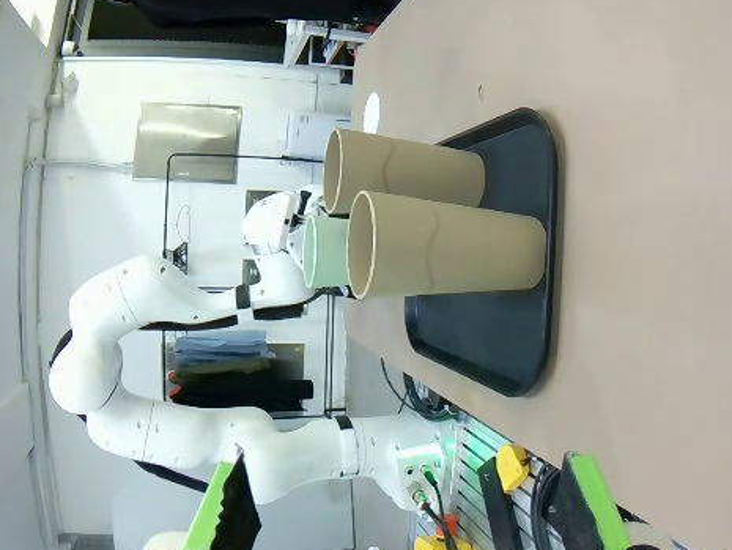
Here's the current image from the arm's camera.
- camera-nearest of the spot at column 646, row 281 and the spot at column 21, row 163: the spot at column 646, row 281
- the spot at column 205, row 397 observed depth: 4.07 m
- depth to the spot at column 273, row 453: 0.93 m
